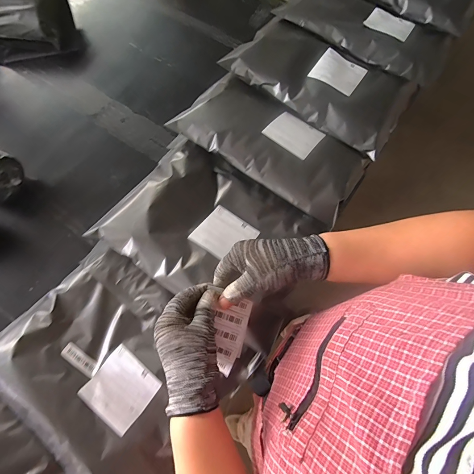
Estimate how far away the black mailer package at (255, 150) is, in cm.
60.3
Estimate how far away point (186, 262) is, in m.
0.520
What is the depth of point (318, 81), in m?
0.622
